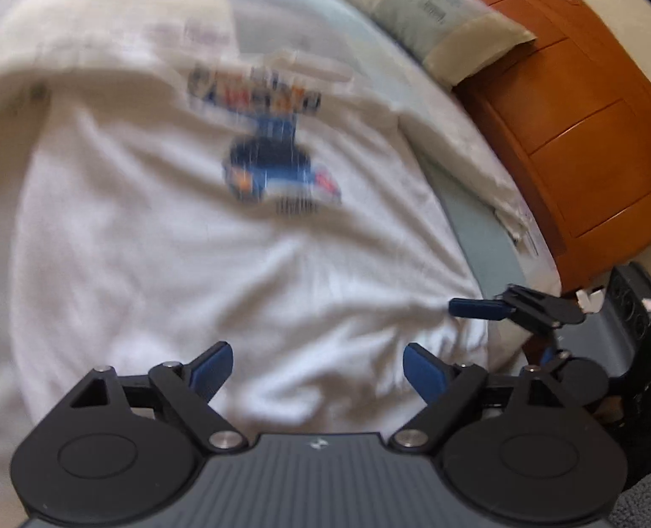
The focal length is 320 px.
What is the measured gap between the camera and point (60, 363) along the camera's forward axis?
0.107 m

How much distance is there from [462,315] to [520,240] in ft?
1.214

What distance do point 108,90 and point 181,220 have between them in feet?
0.434

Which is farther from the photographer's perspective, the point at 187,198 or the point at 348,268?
the point at 348,268

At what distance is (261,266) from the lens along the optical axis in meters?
0.197

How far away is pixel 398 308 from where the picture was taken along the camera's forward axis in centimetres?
25.1

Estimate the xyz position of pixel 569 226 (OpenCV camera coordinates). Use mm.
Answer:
(644, -102, 640)

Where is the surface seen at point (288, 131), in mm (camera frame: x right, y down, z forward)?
(-33, -123, 270)

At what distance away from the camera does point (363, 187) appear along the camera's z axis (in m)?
0.296

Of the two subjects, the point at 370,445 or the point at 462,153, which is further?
the point at 462,153

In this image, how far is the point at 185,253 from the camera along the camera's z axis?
6.76 inches

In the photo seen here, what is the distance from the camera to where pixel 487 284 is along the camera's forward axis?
1.224 ft

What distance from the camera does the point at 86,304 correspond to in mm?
127

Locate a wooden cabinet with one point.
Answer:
(576, 136)

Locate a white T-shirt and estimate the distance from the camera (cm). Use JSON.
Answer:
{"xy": [195, 250], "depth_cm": 17.6}

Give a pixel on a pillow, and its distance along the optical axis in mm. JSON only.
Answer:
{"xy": [449, 34], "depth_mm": 639}

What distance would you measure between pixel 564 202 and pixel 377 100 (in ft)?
2.096

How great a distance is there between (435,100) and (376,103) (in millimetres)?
384

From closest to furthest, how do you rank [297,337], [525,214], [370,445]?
[370,445], [297,337], [525,214]

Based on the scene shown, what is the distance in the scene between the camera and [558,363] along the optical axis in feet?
0.526
